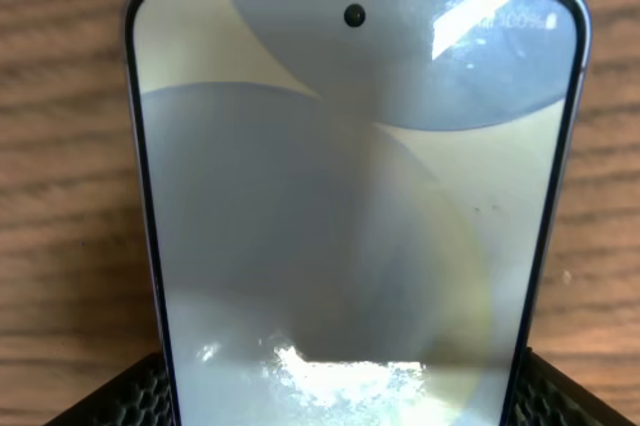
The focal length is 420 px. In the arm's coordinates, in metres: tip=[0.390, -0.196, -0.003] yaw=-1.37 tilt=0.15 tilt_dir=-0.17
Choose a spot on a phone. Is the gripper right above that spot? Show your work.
Phone: pixel (352, 126)
Where the gripper would land: (326, 377)
Offset right in the image ~ 0.003 m
Offset up in the image ~ 0.056 m
Image right, in the arm's axes = (cos(yaw), sin(yaw)) = (cos(-1.37), sin(-1.37)) = (0.199, -0.980)
Image up, in the arm's axes = (-sin(yaw), cos(yaw)) = (0.980, 0.199)
Move = offset right * image right + offset up * image up = 0.003 * (0.199, -0.980) + 0.056 * (0.980, 0.199) = (0.055, 0.008) m
Target = tip + move = (0.390, -0.196) + (0.055, 0.008) = (0.445, -0.188) m
Distance to move = sqrt(0.055**2 + 0.008**2) = 0.056 m
Lined up (within 0.02 m)? 0.056 >= 0.02, so no
